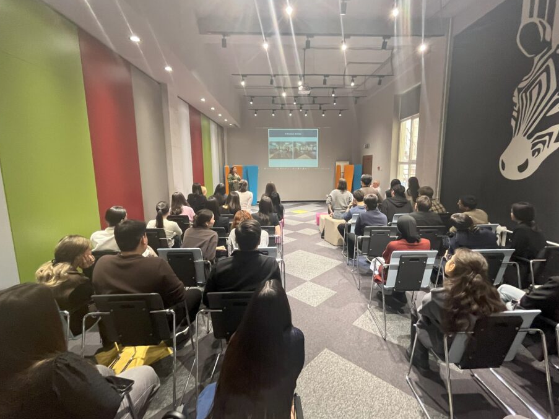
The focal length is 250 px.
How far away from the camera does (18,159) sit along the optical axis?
7.79 ft

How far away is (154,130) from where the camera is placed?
204 inches

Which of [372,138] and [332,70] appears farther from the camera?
[372,138]

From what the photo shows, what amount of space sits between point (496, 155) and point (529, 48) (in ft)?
4.56

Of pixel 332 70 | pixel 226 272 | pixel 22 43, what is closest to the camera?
pixel 226 272

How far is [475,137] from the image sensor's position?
398 cm

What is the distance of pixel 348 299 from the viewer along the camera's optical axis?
3120mm

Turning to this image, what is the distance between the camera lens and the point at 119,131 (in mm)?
3984

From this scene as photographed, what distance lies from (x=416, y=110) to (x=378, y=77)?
177 cm

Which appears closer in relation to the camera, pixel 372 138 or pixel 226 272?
pixel 226 272

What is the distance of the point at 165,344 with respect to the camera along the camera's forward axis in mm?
2305

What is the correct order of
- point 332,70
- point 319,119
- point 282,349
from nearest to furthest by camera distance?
point 282,349, point 332,70, point 319,119

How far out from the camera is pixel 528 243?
251cm

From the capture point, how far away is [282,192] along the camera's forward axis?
11.4m

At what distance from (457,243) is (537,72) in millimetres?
2428

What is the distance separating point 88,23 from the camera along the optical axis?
120 inches

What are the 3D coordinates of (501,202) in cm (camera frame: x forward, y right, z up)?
(354, 329, 11)

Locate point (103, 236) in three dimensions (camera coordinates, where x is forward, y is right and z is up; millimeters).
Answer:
(2666, -1836, -272)

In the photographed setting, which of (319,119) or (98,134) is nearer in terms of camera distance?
(98,134)

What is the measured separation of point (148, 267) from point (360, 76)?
803 cm

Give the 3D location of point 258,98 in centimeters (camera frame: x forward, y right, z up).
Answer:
(1013, -85, 463)

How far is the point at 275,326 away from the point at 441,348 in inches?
56.3

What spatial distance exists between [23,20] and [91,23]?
0.81 meters
